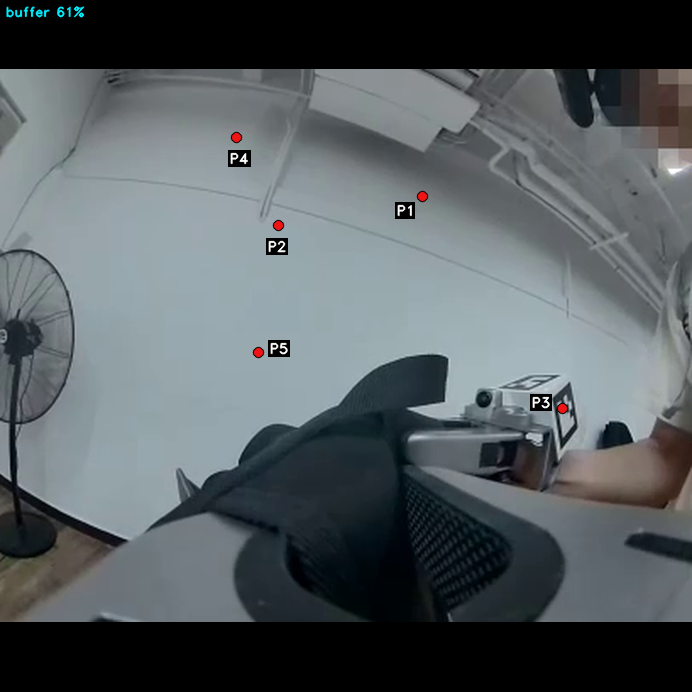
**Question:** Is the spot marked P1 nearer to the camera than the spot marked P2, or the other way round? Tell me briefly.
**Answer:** The spot marked P2, by the look of it.

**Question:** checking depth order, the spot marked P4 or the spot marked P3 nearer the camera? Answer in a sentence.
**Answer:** The spot marked P3 is closest.

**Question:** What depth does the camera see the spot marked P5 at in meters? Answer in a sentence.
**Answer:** I'd estimate 1.30 m.

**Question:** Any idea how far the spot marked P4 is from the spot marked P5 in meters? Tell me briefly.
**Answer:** Just about 1.47 m.

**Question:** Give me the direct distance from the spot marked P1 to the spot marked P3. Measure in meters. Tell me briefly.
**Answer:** Close to 1.84 m.

